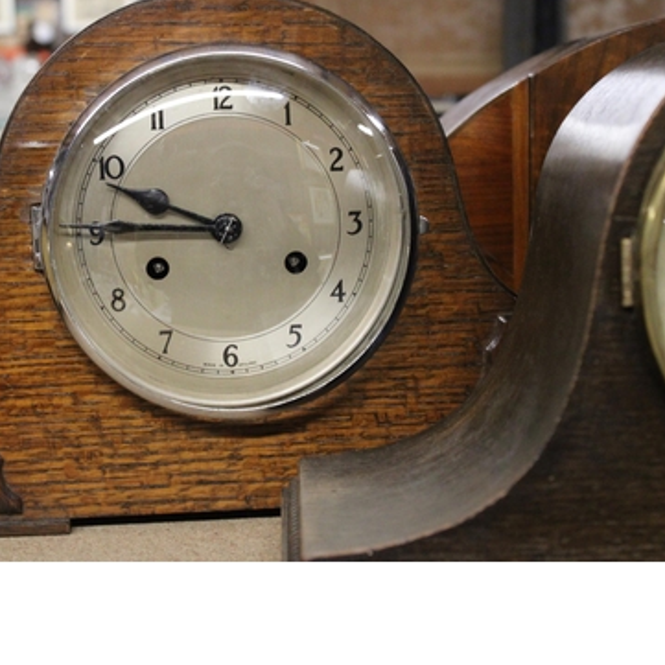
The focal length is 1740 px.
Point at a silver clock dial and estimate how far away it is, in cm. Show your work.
Pixel: (229, 231)
Edge pixels: (67, 323), (387, 139)
Size in pixels = sqrt((387 - 67)^2 + (323 - 139)^2) = 369 px
Real size: about 15.3 cm
Depth = focal length * real size / size in pixels = 1740 * 15.3 / 369 = 72.1 cm
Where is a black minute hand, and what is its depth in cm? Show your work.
Pixel: (216, 229)
Edge pixels: (61, 225), (242, 229)
Size in pixels = sqrt((242 - 61)^2 + (229 - 225)^2) = 181 px
Real size: about 7.5 cm
Depth = focal length * real size / size in pixels = 1740 * 7.5 / 181 = 72.1 cm
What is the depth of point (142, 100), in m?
0.719
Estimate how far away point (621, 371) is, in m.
0.626
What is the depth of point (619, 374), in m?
0.626
